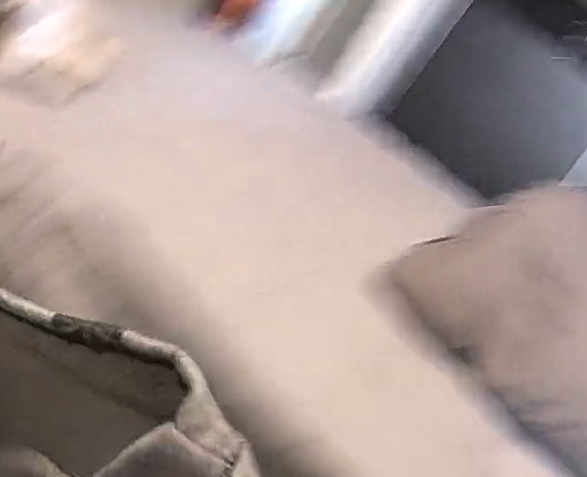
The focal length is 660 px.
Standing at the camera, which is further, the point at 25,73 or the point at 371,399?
the point at 25,73

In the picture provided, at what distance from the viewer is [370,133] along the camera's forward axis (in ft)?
4.916

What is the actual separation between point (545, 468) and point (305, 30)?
11.894ft

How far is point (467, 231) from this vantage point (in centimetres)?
84.0

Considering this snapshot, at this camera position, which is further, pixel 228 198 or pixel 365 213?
pixel 365 213

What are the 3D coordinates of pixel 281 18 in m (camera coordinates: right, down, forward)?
(-0.059, -1.340, 3.840)

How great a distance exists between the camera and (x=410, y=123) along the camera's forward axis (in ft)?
8.457

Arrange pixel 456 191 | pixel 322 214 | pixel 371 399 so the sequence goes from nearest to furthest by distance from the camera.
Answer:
pixel 371 399
pixel 322 214
pixel 456 191

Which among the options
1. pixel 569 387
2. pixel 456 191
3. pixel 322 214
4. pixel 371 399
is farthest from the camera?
pixel 456 191

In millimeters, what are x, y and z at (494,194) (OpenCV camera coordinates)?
(768, -190, 2466)

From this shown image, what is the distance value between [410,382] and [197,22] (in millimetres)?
1282

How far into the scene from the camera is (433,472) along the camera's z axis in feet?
1.474

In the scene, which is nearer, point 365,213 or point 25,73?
point 25,73

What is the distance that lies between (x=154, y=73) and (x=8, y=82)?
0.344 m

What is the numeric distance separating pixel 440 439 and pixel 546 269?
0.349 metres

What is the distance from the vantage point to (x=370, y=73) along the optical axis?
255.5 cm

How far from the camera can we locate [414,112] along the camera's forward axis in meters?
2.567

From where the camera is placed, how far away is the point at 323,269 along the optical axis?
0.642 m

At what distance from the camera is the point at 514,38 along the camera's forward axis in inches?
93.31

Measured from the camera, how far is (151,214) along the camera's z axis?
0.536 meters

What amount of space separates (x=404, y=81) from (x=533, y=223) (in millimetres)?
1795

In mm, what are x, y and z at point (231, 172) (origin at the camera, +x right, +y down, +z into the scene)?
(-69, -74, 734)

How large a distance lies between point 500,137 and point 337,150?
4.888 ft
